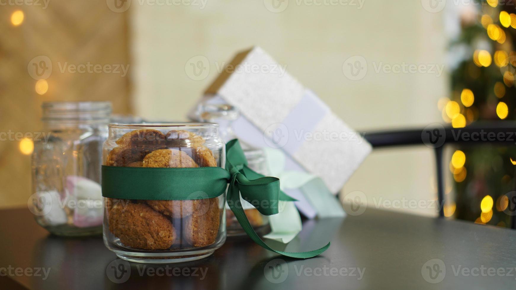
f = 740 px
What distance is the oatmeal cookie located at <141, 226> from the camera at? Measure in m. Digits only. -> 0.534
What distance is the glass jar with cookies located at <154, 207> from the camera at? Measure in m. Digits only. -> 0.535
What distance is the white gift box located at <287, 121> from the camera at? Measure in m. Digits only. -> 0.761
What distance is pixel <77, 151> from the camera at? Measure in m. Digits only. -> 0.652
